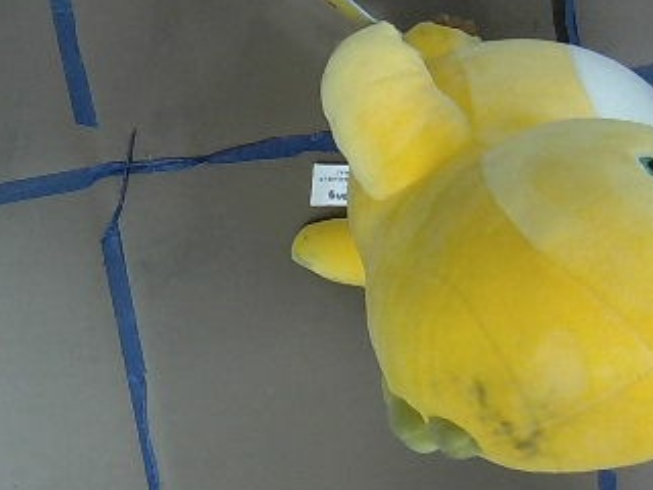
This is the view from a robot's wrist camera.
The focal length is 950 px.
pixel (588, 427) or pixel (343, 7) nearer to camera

pixel (588, 427)

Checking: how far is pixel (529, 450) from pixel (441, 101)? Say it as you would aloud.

fourteen centimetres

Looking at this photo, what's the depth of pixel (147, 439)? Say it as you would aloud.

forty-six centimetres

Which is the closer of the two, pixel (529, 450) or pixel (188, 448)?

pixel (529, 450)

